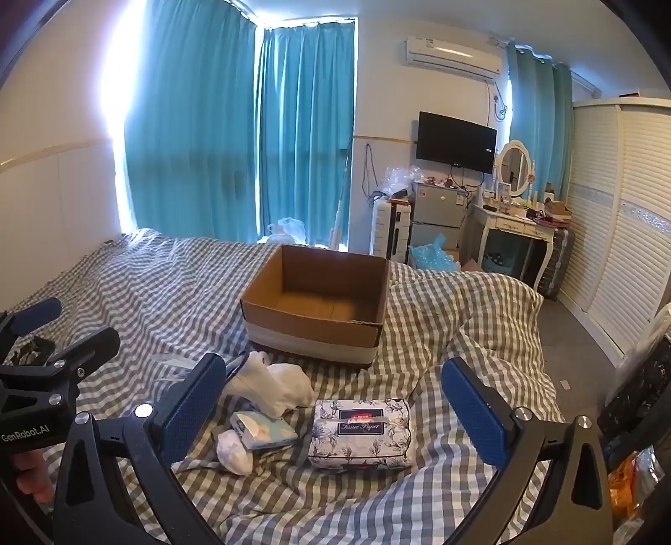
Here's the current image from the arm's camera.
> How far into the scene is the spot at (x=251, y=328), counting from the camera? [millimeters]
about 398 mm
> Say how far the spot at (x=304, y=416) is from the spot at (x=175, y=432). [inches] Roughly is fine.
about 11 in
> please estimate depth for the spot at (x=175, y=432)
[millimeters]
about 61 mm
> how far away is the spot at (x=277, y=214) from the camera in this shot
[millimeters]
about 2480 mm
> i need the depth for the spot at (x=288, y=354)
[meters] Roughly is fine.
about 0.42 m
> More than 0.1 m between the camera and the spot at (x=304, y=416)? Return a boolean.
true
